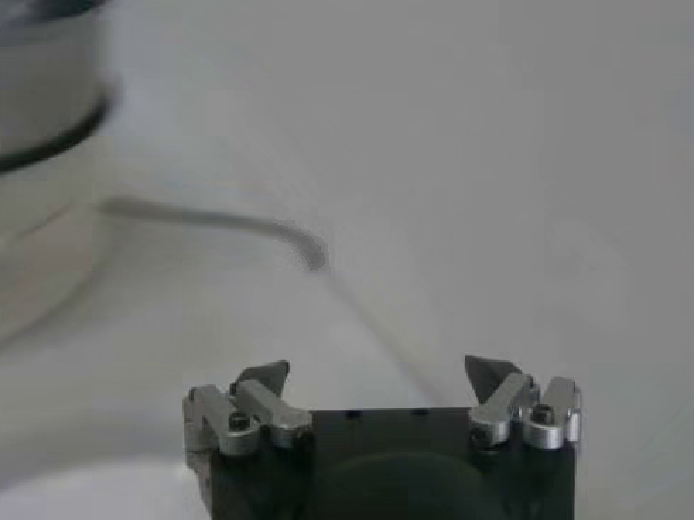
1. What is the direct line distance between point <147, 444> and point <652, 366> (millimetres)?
Around 337 mm
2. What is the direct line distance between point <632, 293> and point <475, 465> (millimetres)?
Around 235 mm
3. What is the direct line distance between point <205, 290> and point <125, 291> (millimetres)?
Around 64 mm
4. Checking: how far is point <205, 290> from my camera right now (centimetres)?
Around 41.6 cm
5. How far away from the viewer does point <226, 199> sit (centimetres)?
Around 50.2 cm
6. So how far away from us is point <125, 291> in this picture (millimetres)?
Around 388 mm
